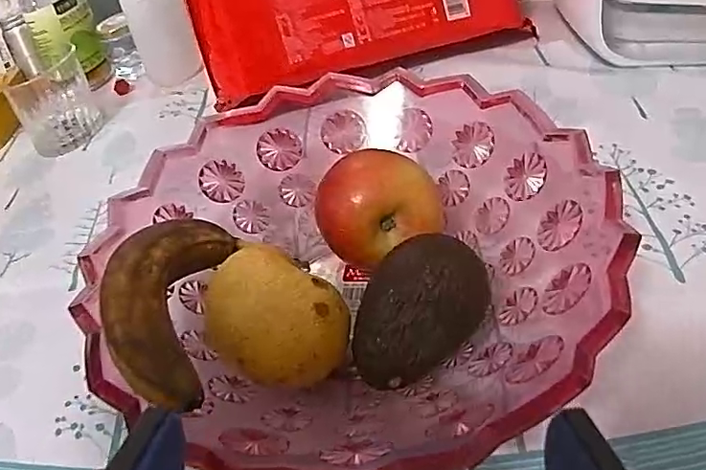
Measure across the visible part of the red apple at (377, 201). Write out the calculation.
Physical size ≈ 6.5 cm
Endpoints: (321, 231), (428, 174)
Size in pixels = √((428 − 321)² + (231 − 174)²) = 121 px
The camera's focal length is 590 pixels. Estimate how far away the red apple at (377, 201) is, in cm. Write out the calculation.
Depth = focal length × physical size / size in pixels = 590 × 6.5 / 121 = 31.7 cm
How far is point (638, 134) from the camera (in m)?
0.396
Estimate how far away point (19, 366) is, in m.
0.329
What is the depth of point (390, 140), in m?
0.368
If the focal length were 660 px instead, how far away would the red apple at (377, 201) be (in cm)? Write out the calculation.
Depth = focal length × physical size / size in pixels = 660 × 6.5 / 121 = 35.5 cm
